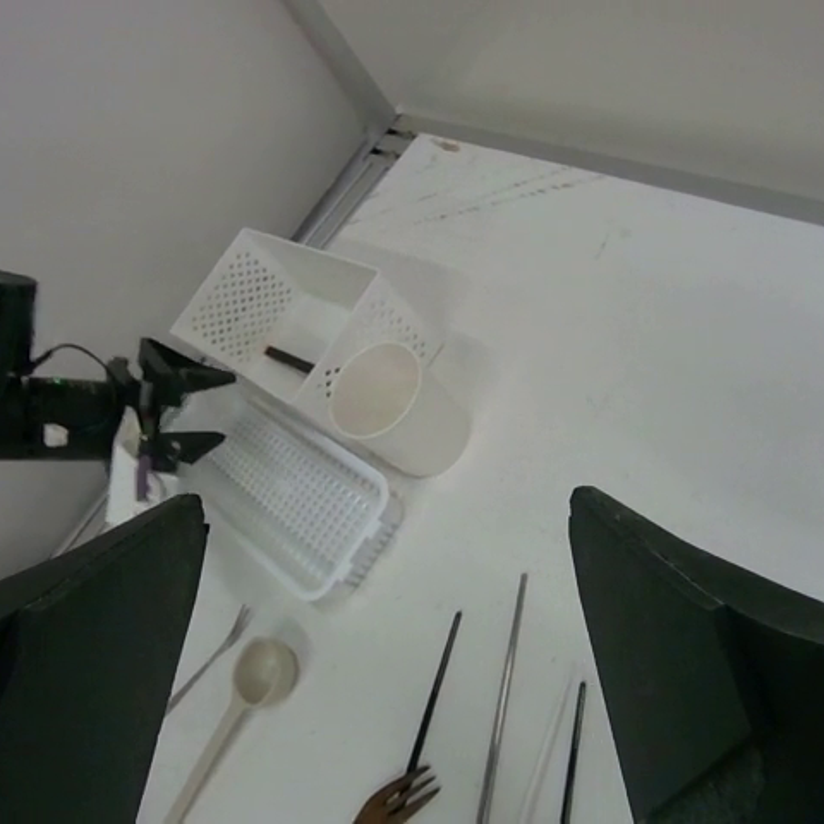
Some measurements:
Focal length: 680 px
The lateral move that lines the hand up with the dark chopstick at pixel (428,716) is 17 mm to the right.
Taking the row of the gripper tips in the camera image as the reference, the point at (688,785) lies below it.
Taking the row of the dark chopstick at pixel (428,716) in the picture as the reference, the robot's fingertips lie above it.
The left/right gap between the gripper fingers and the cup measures 21 mm to the right.
